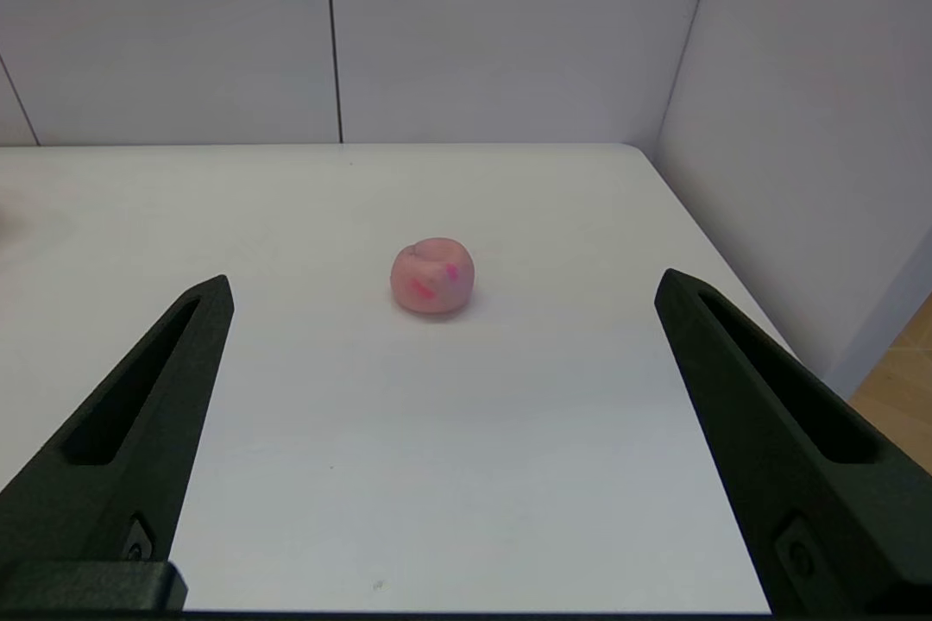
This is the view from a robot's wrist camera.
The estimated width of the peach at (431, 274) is 0.06 m.
